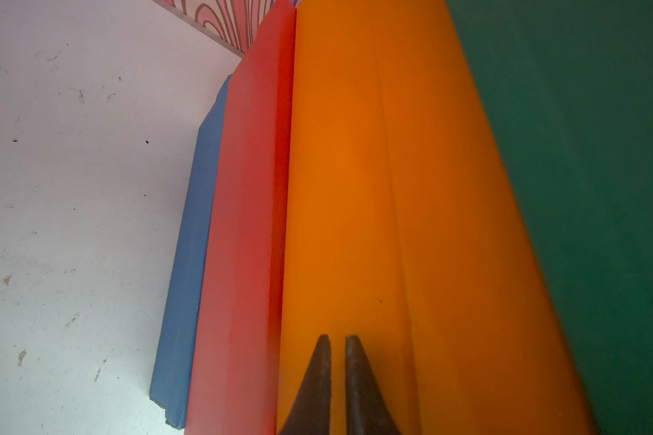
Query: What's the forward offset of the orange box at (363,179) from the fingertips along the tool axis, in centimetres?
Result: Still 4.6 cm.
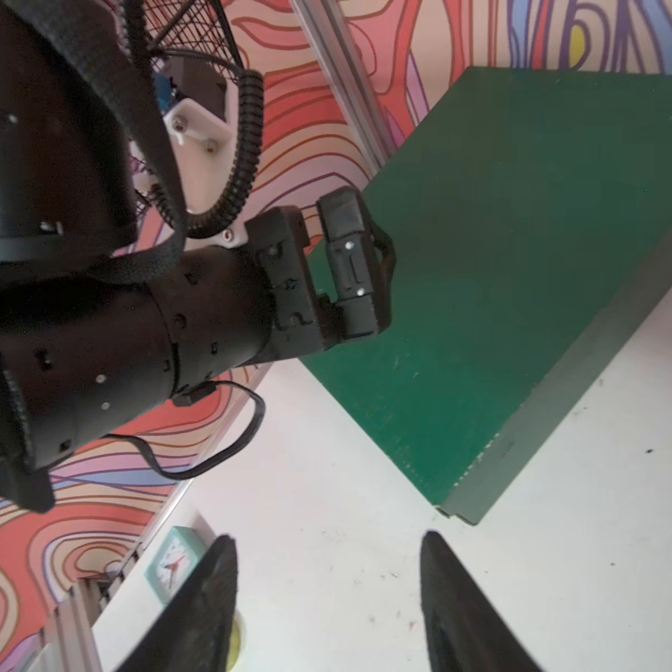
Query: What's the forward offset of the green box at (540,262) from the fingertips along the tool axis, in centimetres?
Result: Still 20.5 cm.
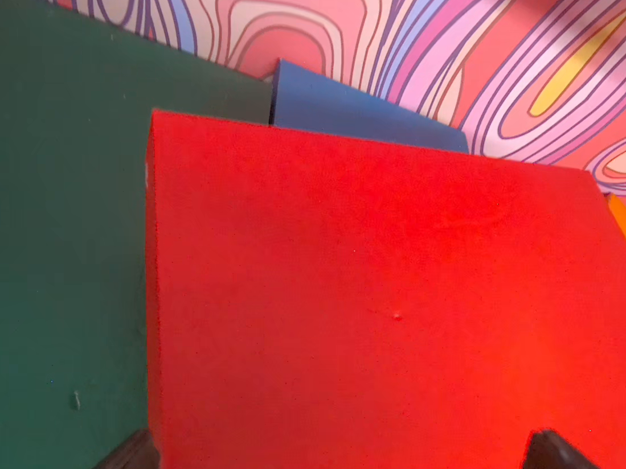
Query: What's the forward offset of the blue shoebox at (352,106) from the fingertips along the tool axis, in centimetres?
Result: Still 38.5 cm.
